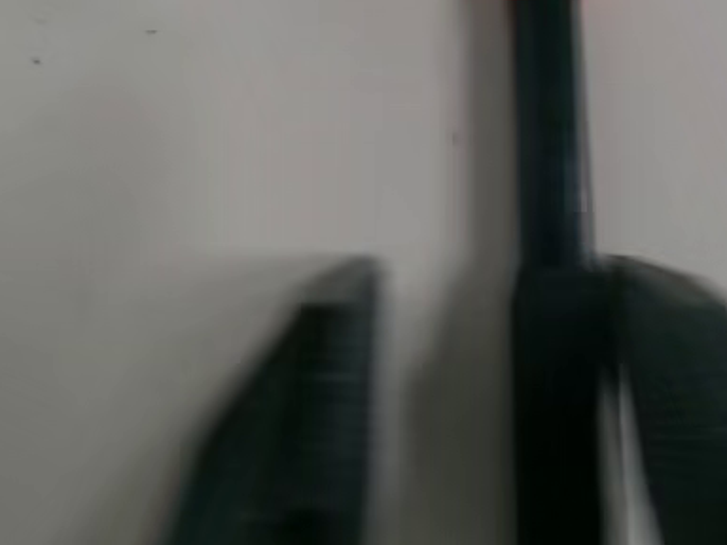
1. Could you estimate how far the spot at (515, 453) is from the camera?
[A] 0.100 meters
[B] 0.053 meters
[A] 0.100 meters
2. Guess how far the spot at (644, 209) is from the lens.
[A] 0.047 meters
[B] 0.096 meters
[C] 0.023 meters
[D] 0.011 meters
[B] 0.096 meters
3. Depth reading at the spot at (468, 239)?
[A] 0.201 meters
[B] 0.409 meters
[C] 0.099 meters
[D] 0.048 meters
[C] 0.099 meters
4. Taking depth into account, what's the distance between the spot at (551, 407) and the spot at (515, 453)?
0.008 meters
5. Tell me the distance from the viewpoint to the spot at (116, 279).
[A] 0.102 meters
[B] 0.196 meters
[A] 0.102 meters
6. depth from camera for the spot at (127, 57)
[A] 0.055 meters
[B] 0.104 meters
[B] 0.104 meters
